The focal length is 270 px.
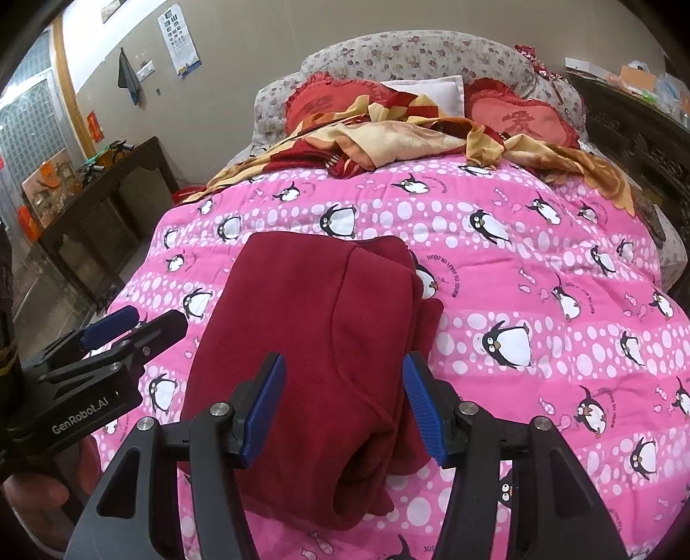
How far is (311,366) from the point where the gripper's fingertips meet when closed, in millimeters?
57

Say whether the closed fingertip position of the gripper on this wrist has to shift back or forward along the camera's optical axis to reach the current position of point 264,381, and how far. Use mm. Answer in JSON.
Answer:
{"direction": "back", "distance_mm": 38}

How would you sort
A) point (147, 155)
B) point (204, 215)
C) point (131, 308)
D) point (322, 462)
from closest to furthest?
point (322, 462)
point (131, 308)
point (204, 215)
point (147, 155)

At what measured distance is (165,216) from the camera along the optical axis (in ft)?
1.641

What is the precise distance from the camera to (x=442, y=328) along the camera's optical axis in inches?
9.36

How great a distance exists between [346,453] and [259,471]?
62mm

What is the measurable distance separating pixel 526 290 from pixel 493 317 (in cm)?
5.1

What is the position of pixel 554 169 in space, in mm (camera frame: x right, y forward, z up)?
(425, 375, 245)

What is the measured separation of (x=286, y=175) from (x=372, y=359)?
37.5 cm

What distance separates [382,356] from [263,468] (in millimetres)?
109

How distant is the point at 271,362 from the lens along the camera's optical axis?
0.347 ft

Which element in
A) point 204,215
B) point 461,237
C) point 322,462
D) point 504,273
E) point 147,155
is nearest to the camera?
point 322,462

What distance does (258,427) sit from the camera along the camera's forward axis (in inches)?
2.93

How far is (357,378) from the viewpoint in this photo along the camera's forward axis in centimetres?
16.6

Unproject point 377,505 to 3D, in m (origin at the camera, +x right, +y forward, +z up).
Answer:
(0.021, 0.134, -0.145)

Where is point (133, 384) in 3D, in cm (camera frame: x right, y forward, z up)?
(-9.1, 8.1, -4.1)

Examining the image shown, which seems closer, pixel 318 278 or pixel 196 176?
pixel 318 278

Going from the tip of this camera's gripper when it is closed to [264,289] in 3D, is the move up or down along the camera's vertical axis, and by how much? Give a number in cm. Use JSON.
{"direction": "up", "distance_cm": 3.6}

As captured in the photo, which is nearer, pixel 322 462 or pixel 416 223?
pixel 322 462

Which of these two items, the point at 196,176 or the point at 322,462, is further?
the point at 196,176

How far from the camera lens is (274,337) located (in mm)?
205

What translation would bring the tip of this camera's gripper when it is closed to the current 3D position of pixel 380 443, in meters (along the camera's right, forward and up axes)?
(0.019, 0.007, -0.054)

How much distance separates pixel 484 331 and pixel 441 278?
0.235ft

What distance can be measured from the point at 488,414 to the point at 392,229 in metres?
0.264

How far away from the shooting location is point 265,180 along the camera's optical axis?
1.424 feet

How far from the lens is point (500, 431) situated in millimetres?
64

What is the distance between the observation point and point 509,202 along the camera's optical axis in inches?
11.57
